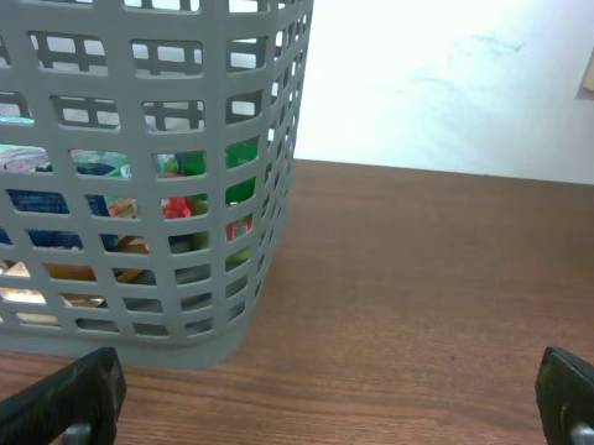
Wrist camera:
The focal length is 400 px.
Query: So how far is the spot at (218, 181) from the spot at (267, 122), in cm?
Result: about 3.8 centimetres
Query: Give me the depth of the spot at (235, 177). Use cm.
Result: about 19.9 centimetres
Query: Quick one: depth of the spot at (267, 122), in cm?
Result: about 20.0 centimetres
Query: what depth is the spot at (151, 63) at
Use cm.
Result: about 40.2 centimetres
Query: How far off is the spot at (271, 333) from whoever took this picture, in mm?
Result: about 321 millimetres
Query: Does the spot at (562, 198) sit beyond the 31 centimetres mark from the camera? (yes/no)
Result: yes
